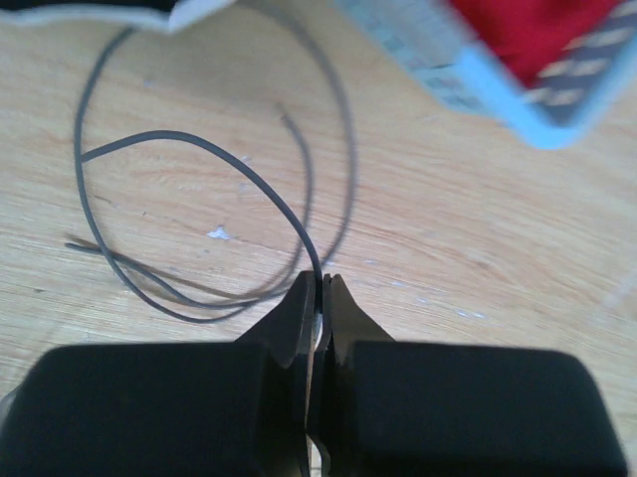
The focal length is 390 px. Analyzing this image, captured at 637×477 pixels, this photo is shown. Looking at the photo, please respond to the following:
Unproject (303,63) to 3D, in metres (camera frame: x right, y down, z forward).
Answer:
(-0.008, -0.090, 0.197)

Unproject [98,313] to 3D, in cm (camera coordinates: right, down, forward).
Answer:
(-12.2, 4.1, 21.4)

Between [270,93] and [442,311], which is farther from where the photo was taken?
[442,311]

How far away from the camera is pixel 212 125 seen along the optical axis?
0.196m

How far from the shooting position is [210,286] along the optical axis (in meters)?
0.225

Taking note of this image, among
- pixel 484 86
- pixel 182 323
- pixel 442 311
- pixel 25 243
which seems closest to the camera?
pixel 484 86

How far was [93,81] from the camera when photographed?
177 millimetres

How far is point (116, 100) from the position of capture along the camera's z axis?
182 millimetres

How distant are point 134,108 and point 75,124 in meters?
0.028

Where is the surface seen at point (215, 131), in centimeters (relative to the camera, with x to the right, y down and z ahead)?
(-5.3, -5.5, 19.8)

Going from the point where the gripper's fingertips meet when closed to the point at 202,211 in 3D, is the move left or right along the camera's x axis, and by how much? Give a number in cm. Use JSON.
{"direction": "left", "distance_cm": 5.7}

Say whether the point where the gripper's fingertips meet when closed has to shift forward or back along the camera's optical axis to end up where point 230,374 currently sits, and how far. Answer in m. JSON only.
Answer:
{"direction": "back", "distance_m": 0.117}

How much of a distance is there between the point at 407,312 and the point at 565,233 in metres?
0.132

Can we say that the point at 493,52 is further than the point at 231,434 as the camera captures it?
Yes

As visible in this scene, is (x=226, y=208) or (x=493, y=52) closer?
(x=493, y=52)

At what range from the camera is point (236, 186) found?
210mm

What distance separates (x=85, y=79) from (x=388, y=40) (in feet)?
0.464

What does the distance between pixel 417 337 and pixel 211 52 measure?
0.222 metres

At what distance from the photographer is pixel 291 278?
237 millimetres

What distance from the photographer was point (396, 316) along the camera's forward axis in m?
0.268

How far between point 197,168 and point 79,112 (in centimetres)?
5.8

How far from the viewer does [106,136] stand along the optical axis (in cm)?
18.6

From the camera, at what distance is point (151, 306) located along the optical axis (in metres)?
0.220

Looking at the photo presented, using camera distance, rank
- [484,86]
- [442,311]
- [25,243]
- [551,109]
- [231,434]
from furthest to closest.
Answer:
[442,311] > [25,243] > [551,109] > [484,86] > [231,434]

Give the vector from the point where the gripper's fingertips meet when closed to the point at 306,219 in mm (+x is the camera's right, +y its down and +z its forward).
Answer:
(-1, -30, 77)

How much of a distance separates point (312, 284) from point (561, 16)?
0.510 ft

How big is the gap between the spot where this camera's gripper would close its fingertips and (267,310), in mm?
97
